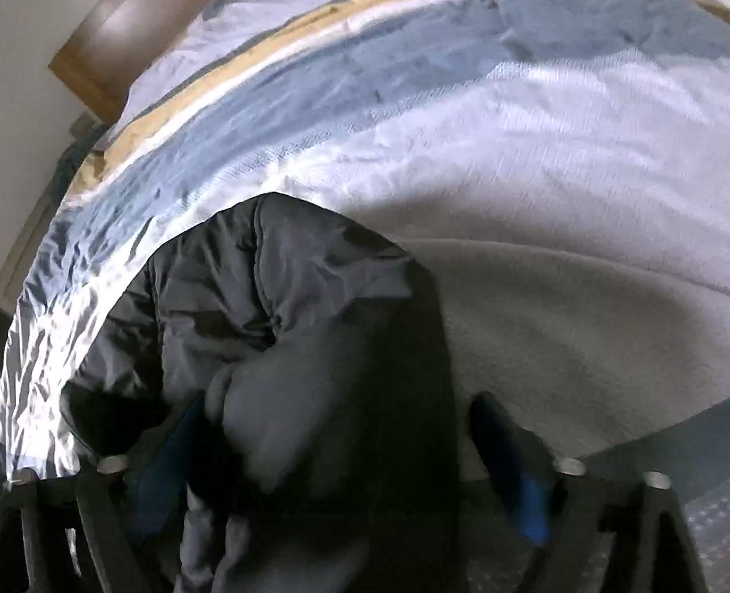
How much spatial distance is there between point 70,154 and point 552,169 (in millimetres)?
1551

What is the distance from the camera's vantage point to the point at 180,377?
0.596 feet

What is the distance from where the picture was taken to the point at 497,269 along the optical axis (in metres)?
0.182

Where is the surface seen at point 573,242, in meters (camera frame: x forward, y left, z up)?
(0.170, -0.117, 0.030)

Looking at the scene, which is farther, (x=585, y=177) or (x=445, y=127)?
(x=445, y=127)

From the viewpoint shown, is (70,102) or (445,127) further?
(70,102)

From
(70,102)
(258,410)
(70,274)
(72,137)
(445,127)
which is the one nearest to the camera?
(258,410)

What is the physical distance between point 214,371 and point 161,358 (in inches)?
2.22

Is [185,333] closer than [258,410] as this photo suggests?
No

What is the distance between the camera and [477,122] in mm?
247

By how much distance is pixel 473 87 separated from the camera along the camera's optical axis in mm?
271

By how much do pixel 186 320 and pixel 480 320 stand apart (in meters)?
0.169

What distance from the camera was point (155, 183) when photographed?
475 mm

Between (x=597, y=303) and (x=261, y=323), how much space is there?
0.175 meters

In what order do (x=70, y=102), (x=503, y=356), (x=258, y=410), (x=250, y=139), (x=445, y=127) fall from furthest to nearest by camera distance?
(x=70, y=102) > (x=250, y=139) > (x=445, y=127) > (x=503, y=356) > (x=258, y=410)

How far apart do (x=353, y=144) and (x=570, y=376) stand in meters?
0.255

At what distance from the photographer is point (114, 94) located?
92.6 centimetres

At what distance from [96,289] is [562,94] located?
60.5 cm

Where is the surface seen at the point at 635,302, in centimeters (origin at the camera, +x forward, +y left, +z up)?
(14.0, -13.9, -0.3)

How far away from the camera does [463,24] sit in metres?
0.346

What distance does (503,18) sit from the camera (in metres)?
0.326

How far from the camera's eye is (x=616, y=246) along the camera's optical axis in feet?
0.514

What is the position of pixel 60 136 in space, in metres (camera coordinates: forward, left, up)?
(1.024, 1.392, 0.752)
